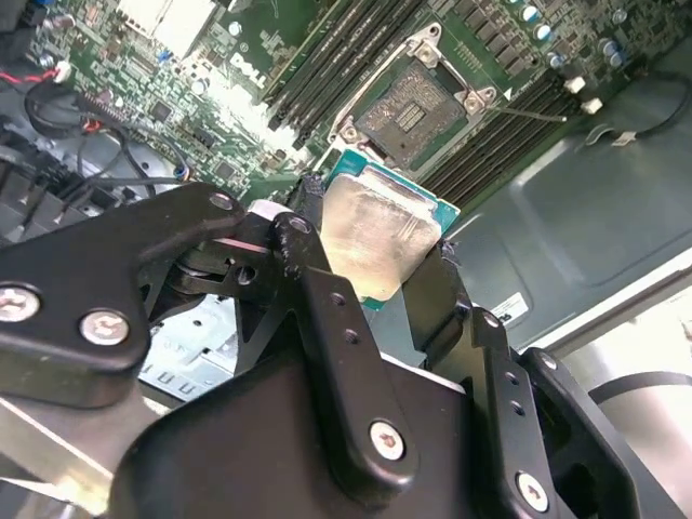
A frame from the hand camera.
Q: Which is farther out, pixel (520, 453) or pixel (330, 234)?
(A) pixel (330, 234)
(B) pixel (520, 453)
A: (A) pixel (330, 234)
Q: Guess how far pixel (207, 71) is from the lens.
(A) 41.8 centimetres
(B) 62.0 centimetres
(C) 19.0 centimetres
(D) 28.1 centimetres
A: (D) 28.1 centimetres
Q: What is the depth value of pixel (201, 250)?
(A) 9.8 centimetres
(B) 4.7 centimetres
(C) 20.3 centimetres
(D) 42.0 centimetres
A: (A) 9.8 centimetres
